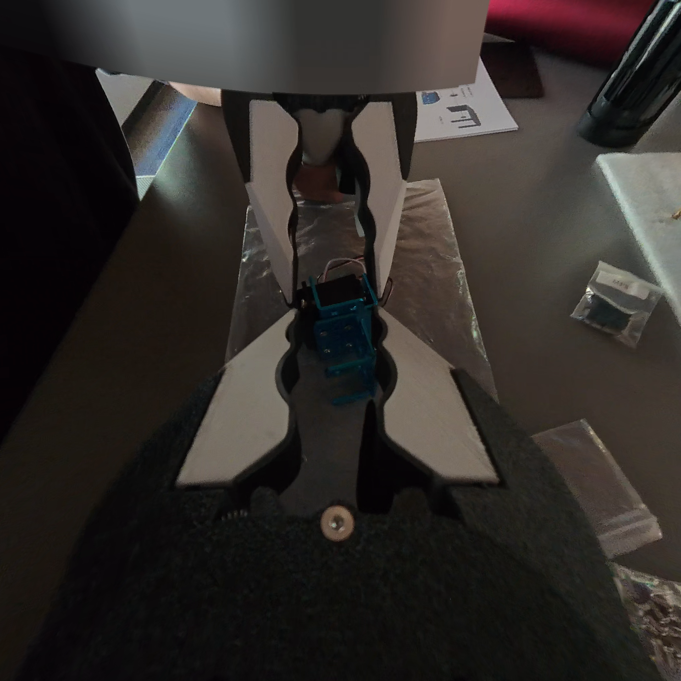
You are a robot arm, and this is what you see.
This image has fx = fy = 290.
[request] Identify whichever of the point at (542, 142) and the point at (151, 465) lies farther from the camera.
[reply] Looking at the point at (542, 142) and the point at (151, 465), the one further back is the point at (542, 142).
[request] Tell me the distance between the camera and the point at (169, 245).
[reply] Seen from the camera, the point at (169, 245) lies at a depth of 252 mm.
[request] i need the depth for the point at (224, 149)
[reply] The point at (224, 149) lies at roughly 310 mm from the camera.
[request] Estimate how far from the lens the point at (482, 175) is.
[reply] Measured from the camera, the point at (482, 175) is 265 mm away.
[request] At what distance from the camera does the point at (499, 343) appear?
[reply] In this image, the depth of the point at (499, 343) is roughly 191 mm.
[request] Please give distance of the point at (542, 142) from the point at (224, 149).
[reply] The straight-line distance between the point at (542, 142) and the point at (224, 149) is 325 mm.
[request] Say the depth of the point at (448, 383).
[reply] The camera is separated from the point at (448, 383) by 88 mm.
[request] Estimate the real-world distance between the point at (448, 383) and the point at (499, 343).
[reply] In the real scene, the point at (448, 383) and the point at (499, 343) are separated by 127 mm, point to point.
